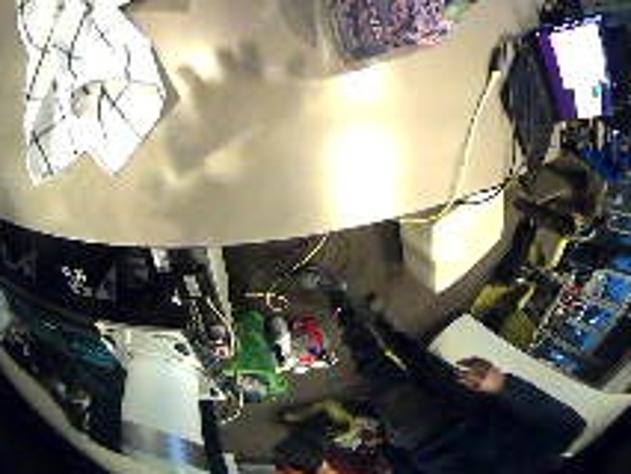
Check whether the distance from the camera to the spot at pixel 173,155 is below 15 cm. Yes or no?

no

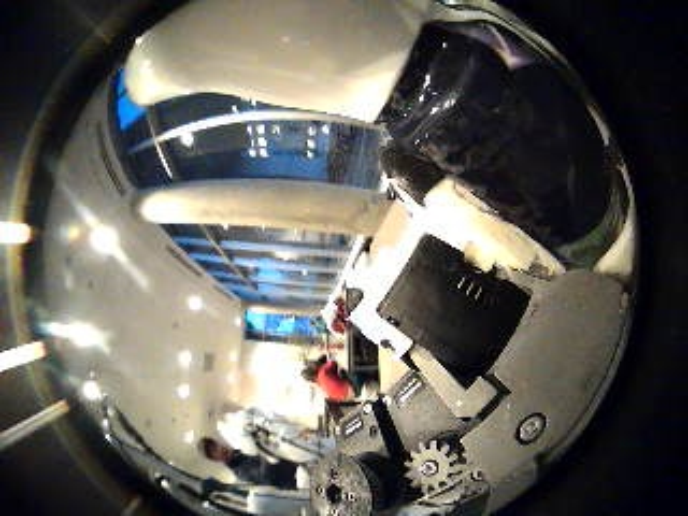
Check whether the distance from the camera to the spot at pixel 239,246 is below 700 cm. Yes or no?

yes

